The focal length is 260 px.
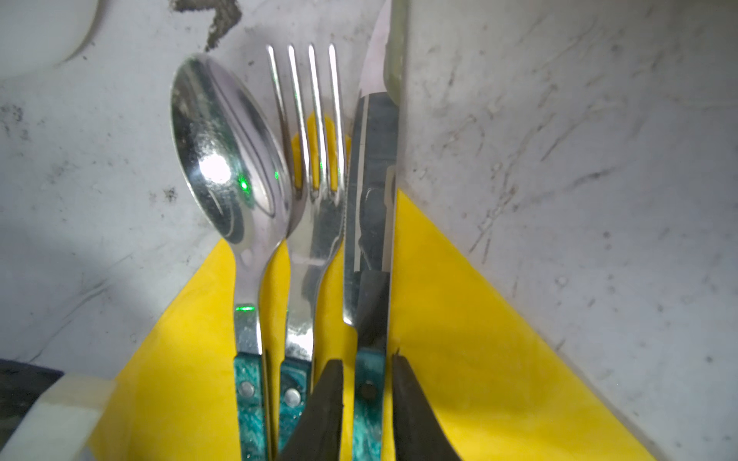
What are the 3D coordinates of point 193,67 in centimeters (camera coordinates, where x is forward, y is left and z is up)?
(7.7, 5.1, 4.3)

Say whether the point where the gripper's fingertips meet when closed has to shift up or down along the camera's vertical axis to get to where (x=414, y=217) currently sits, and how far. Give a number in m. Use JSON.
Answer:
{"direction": "up", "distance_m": 0.052}

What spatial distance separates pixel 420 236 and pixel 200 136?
7.8 cm

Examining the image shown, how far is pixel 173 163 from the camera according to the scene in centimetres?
11.2

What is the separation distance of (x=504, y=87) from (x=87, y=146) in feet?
0.584

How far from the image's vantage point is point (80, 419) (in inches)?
3.72

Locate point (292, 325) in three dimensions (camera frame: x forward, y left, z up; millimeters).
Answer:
(100, 28, -37)

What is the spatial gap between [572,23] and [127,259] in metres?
0.195

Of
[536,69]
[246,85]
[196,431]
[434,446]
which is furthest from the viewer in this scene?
[196,431]

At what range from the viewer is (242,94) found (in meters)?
0.079

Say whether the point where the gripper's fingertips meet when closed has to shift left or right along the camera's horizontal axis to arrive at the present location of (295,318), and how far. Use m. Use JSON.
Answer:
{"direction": "left", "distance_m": 0.025}

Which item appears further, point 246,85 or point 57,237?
point 57,237

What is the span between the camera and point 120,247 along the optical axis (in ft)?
0.404

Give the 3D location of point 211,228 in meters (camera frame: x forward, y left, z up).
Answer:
(0.112, 0.066, -0.002)

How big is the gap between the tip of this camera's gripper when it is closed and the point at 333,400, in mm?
23

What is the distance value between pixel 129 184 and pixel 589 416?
201 millimetres

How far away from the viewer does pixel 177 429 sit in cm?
12.5

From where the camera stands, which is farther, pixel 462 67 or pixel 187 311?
pixel 187 311

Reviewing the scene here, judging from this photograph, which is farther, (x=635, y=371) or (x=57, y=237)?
(x=57, y=237)

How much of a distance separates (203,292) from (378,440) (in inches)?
3.59

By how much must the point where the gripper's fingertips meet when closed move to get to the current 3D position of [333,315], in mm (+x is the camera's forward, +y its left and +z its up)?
(6, 11, 17)

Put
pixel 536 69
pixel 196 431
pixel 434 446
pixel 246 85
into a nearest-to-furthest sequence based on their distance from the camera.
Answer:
1. pixel 434 446
2. pixel 536 69
3. pixel 246 85
4. pixel 196 431

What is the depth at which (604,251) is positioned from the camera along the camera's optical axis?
0.271 feet

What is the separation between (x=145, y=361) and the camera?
12.6 centimetres

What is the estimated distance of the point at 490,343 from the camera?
0.091 metres

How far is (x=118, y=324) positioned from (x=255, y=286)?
88 mm

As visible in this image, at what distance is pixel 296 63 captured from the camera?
0.096 m
